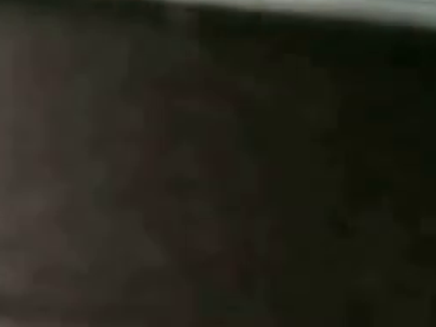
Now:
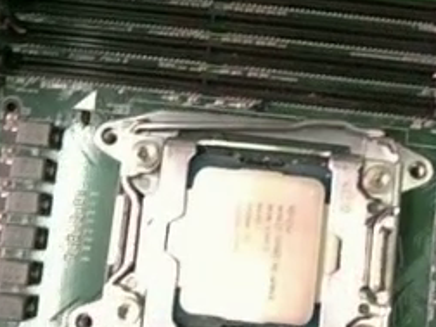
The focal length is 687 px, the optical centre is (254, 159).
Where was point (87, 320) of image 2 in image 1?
out of view
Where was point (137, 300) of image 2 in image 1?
out of view
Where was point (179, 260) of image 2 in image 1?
out of view
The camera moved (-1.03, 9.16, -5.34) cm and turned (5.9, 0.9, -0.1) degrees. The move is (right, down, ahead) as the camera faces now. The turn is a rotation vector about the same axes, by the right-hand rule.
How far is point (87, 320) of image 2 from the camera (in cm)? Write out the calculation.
Match in image 1: out of view, so can't triangulate
Depth by eye ≈ 20.3 cm
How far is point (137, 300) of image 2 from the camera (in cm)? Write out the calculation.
Match in image 1: out of view, so can't triangulate
Depth by eye ≈ 19.8 cm
